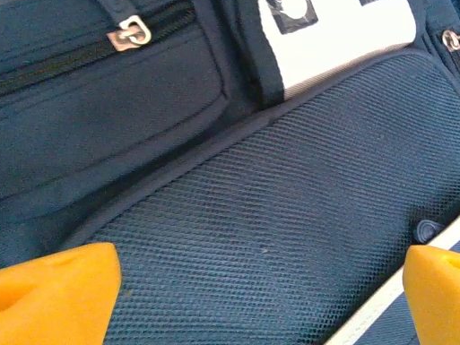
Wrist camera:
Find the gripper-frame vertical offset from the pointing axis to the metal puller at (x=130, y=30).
4.7 cm up.
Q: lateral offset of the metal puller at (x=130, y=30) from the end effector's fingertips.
5.0 cm left.
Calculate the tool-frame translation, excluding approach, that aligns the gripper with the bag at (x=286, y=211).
1.0 cm right and 2.2 cm down.
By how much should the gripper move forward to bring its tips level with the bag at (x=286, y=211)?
About 4.8 cm.
